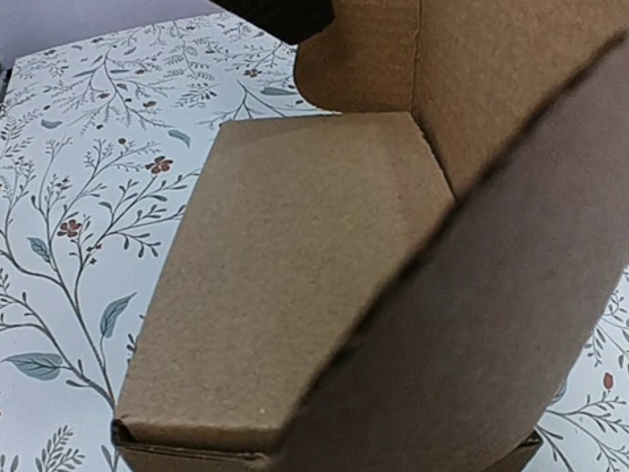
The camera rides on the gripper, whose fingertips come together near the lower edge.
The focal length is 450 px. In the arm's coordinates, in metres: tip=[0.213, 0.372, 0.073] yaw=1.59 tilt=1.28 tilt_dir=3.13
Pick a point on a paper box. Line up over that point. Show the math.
Paper box: pixel (381, 205)
Going straight down, the gripper lands at: (322, 459)
Gap right in the picture ≈ 0.009 m
Gap up in the picture ≈ 0.036 m
Picture right, in the arm's axes = (cos(yaw), sin(yaw)) = (cos(1.59), sin(1.59)) = (-0.019, 1.000)
Picture up, in the arm's axes = (-sin(yaw), cos(yaw)) = (-1.000, -0.019)
Move = gap right × picture right + gap up × picture up = 0.009 × (-0.019, 1.000) + 0.036 × (-1.000, -0.019) = (-0.036, 0.008) m
Goal = tip + move = (0.213, 0.372) + (-0.036, 0.008) = (0.177, 0.380) m
Distance to move = √((-0.036)² + 0.008²) = 0.037 m
Lined up to begin with (within 0.02 m)? 0.037 ≥ 0.02, so no
